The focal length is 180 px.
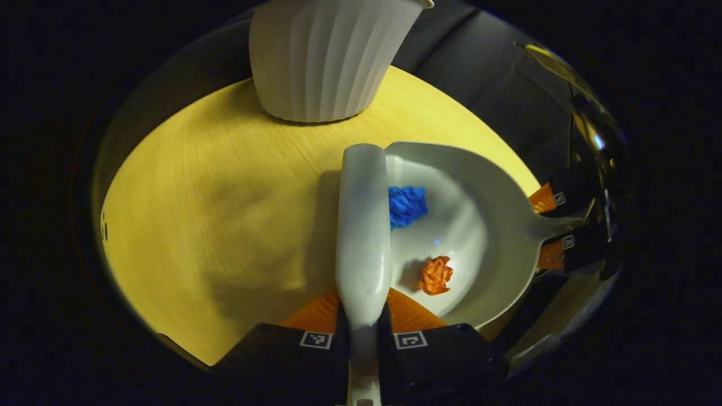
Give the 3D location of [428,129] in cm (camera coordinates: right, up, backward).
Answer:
(11.8, 15.6, -27.3)

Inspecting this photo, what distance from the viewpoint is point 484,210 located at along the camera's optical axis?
0.591ft

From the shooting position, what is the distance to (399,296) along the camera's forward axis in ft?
0.371

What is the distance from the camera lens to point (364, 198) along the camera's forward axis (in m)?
0.118

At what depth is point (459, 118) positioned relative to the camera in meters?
0.308

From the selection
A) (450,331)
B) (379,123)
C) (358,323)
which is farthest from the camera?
(379,123)

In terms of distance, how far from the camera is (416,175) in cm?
18.5

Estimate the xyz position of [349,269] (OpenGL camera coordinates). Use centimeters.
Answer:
(-0.7, -4.1, -9.9)

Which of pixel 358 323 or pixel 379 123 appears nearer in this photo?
pixel 358 323

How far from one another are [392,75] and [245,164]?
394 mm

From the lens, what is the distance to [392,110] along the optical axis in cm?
27.3

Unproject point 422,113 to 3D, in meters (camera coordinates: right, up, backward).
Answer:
(0.117, 0.204, -0.285)

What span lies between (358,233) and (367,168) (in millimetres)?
55

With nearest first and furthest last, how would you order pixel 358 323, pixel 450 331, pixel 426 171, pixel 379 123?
pixel 450 331
pixel 358 323
pixel 426 171
pixel 379 123

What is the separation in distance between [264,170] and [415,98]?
12.97 inches

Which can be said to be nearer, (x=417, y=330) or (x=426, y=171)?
(x=417, y=330)

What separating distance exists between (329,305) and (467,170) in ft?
0.646

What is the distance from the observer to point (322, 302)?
0.106 meters

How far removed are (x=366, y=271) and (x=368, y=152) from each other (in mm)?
98

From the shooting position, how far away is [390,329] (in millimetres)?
78

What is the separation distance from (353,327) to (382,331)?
0.018 metres

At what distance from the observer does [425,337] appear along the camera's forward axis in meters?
0.064

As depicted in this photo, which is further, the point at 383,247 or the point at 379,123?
the point at 379,123
